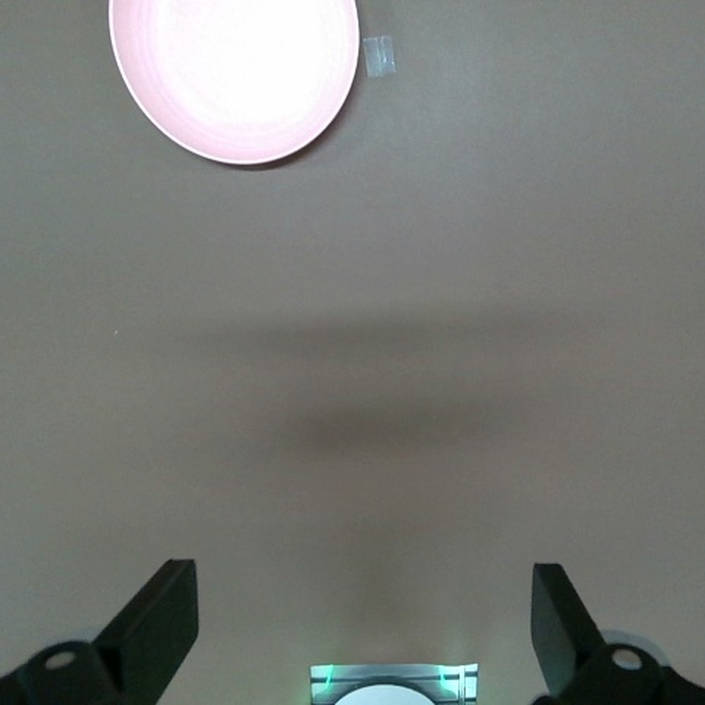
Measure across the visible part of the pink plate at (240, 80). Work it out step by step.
True span ≈ 18.2 cm
Edge pixels: (127, 82), (351, 82)
Apparent span = 351 − 127 = 224 px
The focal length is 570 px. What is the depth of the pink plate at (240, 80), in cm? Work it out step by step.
Distance = focal length × true span / apparent span = 570 × 18.2 / 224 = 46.3 cm
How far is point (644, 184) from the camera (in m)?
0.510
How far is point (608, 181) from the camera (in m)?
0.509
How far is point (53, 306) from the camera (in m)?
0.534
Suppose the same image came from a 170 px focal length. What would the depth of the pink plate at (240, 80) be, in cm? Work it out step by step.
Distance = focal length × true span / apparent span = 170 × 18.2 / 224 = 13.8 cm
